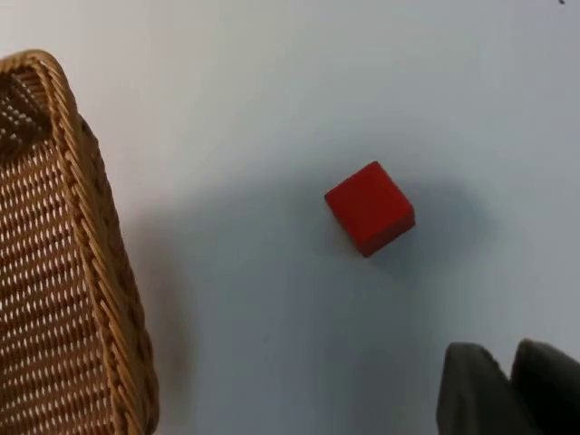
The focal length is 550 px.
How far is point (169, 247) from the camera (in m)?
0.504
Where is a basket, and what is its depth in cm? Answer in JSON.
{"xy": [77, 373], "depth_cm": 41.5}
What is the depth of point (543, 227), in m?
0.428
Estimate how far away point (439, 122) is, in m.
0.474
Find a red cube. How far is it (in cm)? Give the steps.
Position in the image: (367, 203)
Edges: (351, 177), (392, 239)
Size in pixels = √((392 − 351)² + (239 − 177)²) = 74 px
True size ≈ 6.1 cm
Depth = focal length × true size ÷ size in pixels = 550 × 6.1 ÷ 74 = 45.3 cm
